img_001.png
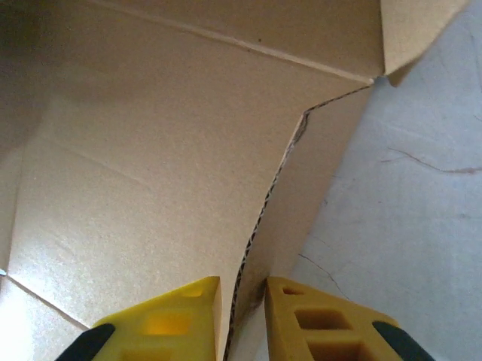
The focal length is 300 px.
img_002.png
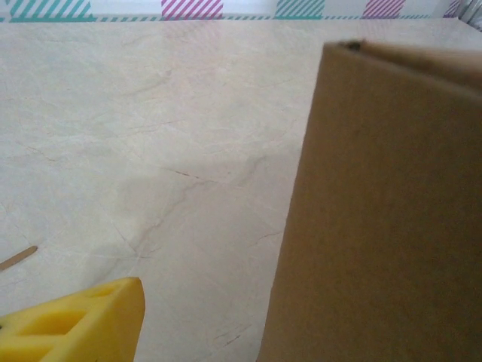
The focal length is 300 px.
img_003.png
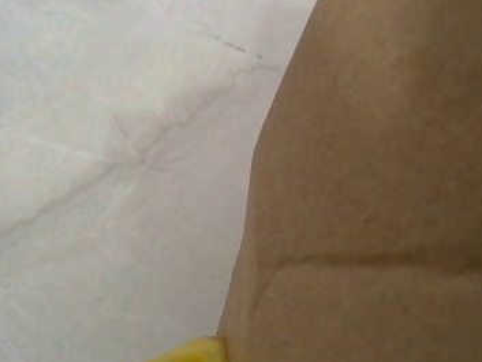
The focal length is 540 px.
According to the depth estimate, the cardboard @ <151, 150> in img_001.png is 13.8 cm from the camera.
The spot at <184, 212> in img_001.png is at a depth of 13.2 cm.
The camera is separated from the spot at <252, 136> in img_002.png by 25.3 cm.
